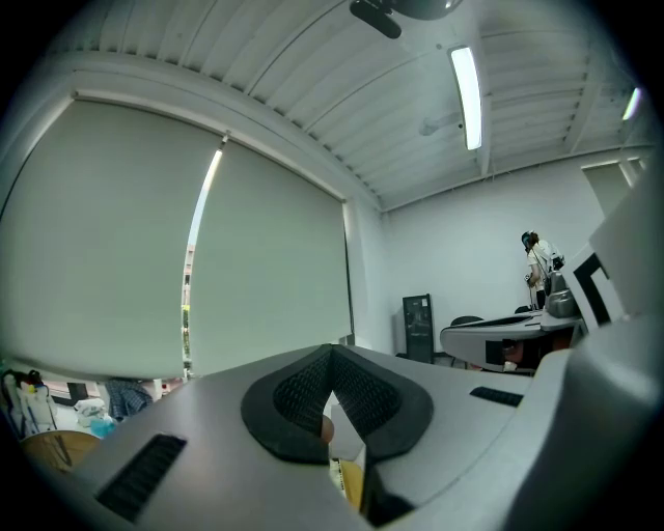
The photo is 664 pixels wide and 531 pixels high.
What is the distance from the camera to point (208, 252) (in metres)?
0.891

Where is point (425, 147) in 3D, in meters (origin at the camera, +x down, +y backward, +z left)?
(-1.579, -1.606, -1.289)

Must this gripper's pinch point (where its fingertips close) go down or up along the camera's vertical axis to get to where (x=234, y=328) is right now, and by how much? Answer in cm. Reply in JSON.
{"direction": "down", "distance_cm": 38.1}

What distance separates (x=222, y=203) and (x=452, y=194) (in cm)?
321.5

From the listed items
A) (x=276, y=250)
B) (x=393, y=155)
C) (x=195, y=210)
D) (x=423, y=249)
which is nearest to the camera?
(x=195, y=210)

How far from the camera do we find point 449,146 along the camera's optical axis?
59.21 inches

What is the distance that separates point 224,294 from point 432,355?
2467 millimetres

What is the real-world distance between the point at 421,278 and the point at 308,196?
214.3cm

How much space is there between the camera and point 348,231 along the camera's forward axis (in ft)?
7.268

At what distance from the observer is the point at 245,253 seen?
1100 millimetres

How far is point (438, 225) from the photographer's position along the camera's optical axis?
2.271m

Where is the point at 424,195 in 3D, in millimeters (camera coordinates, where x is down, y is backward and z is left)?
(-1195, -2303, -1625)

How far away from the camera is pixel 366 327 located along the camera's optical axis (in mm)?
1856

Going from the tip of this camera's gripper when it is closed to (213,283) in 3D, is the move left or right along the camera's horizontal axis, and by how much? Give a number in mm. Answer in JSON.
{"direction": "left", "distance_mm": 774}

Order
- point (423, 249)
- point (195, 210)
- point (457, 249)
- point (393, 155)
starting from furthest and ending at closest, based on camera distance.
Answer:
point (423, 249)
point (457, 249)
point (393, 155)
point (195, 210)

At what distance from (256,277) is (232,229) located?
1.333 feet

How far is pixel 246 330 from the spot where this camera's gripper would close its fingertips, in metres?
1.146

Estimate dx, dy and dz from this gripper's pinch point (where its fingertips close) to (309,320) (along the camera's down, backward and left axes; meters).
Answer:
(0.484, -1.338, 0.200)

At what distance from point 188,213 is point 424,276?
299.2cm

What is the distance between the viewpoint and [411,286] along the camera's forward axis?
245.6 centimetres

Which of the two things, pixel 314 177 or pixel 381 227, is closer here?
pixel 314 177

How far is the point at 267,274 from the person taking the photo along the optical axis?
121.4 cm

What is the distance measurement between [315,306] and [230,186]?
4.397 feet

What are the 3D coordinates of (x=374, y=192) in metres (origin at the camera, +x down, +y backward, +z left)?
(-1.320, -2.619, -0.800)

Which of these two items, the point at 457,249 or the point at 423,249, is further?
the point at 423,249

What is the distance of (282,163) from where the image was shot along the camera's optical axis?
4.983 ft

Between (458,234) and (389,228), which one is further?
(389,228)
